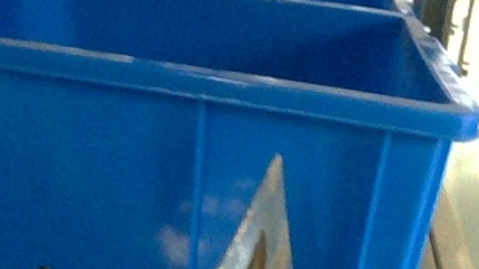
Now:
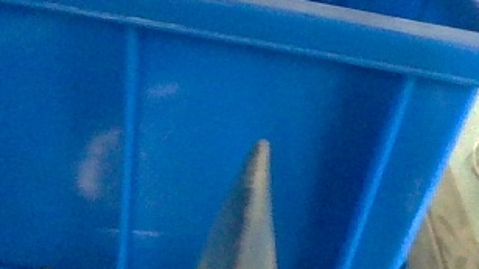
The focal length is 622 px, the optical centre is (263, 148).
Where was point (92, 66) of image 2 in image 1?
[177, 131]
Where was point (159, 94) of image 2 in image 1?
[220, 151]
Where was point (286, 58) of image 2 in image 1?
[305, 123]
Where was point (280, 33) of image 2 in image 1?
[300, 106]
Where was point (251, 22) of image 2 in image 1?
[281, 99]
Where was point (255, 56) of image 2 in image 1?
[284, 122]
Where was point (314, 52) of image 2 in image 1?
[323, 118]
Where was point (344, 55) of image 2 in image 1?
[343, 120]
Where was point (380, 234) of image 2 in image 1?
[383, 261]
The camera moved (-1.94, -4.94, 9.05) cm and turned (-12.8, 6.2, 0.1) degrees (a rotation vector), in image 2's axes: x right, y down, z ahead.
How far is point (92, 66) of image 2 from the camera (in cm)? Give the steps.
Same point in image 1: (177, 131)
Lens distortion: small
Corrected for the turn = (177, 131) rotated by (12.8, -6.2, -0.1) degrees = (103, -13)
Parallax in y = -13 - 66 = -79 px
Pixels from centre = -13 - 148 = -161 px
Depth = (focal length * move down - pixels from centre * move ahead) / parallax = (622 * (-4.94) - (-161) * 9.05) / (-79) = (-3072.68 - (-1457.05)) / (-79) = -1615.63 / (-79) = 20.5 cm
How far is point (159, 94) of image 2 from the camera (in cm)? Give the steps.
Same point in image 1: (220, 151)
Lens distortion: small
Corrected for the turn = (220, 151) rotated by (12.8, -6.2, -0.1) degrees = (149, 9)
Parallax in y = 9 - 94 = -85 px
Pixels from centre = 9 - 148 = -139 px
Depth = (focal length * move down - pixels from centre * move ahead) / parallax = (622 * (-4.94) - (-139) * 9.05) / (-85) = (-3072.68 - (-1257.95)) / (-85) = -1814.73 / (-85) = 21.3 cm
